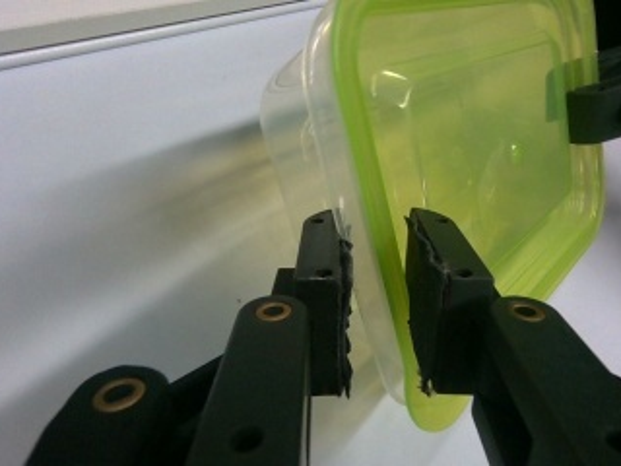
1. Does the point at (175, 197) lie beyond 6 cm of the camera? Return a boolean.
True
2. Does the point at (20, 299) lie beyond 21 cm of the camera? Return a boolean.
False
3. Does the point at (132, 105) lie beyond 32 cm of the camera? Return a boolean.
False
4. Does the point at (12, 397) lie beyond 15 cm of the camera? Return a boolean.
False
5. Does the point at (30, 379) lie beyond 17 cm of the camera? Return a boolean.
False
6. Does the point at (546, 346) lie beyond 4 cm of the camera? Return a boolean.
True
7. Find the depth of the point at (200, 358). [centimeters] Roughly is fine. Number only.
12
